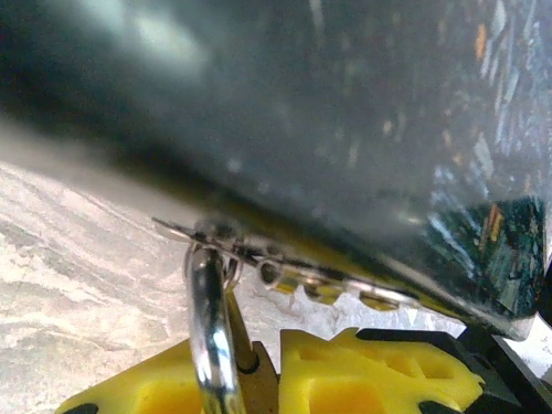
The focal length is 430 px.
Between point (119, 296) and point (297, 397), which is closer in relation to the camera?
point (297, 397)

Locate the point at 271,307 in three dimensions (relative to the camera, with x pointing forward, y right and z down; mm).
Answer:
(184, -2, 42)

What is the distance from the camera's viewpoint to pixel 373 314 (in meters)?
0.282

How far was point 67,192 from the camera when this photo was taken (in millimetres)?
102

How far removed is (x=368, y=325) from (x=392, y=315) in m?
0.043

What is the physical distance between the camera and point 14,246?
0.308 ft

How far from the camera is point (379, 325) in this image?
0.295 m

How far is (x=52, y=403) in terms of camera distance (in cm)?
11.0

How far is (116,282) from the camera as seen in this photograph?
118 millimetres

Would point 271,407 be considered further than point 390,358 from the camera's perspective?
No

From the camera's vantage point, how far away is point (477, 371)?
0.135 meters

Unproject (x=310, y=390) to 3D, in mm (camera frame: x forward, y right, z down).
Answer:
(70, 5, 29)

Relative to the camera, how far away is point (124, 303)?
0.400ft

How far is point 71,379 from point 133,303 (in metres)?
0.025

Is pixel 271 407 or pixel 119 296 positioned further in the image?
pixel 119 296

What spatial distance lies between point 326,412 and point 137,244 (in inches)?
2.95

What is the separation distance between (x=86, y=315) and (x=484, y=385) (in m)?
0.113
